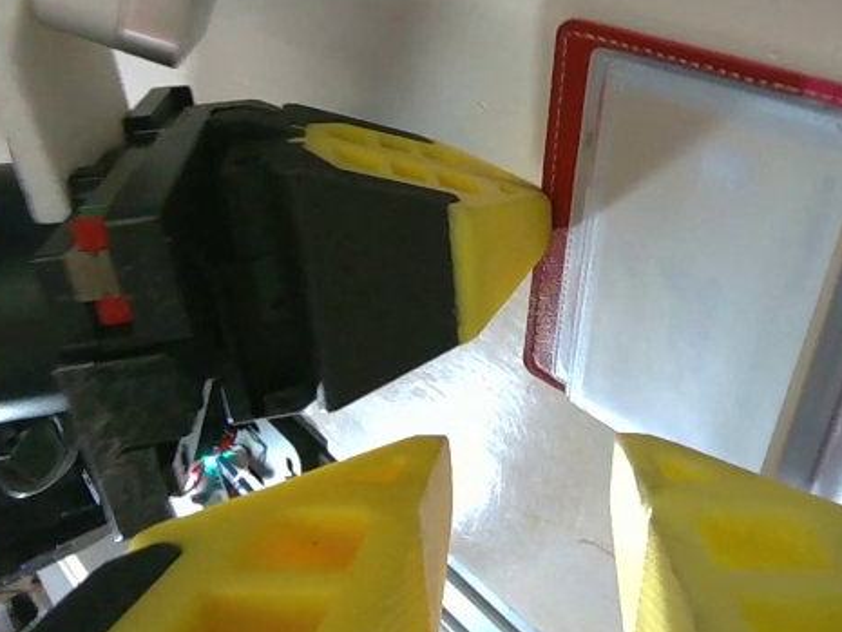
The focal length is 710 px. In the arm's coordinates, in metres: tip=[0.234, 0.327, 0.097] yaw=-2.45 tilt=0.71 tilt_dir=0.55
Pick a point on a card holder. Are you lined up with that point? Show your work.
Card holder: pixel (565, 143)
Going straight down, the gripper lands at: (758, 287)
Error right in the picture ≈ -0.055 m
Error up in the picture ≈ 0.018 m
Picture right, in the arm's axes = (cos(yaw), sin(yaw)) = (cos(-2.45), sin(-2.45)) = (-0.770, -0.638)
Picture up, in the arm's axes = (-sin(yaw), cos(yaw)) = (0.638, -0.770)
Move = error right · picture right + error up · picture up = -0.055 · (-0.770, -0.638) + 0.018 · (0.638, -0.770) = (0.054, 0.021) m
New position = tip + move = (0.234, 0.327) + (0.054, 0.021) = (0.288, 0.348) m
Distance to move = √(0.054² + 0.021²) = 0.058 m
Lined up (within 0.02 m)? 0.058 ≥ 0.02, so no
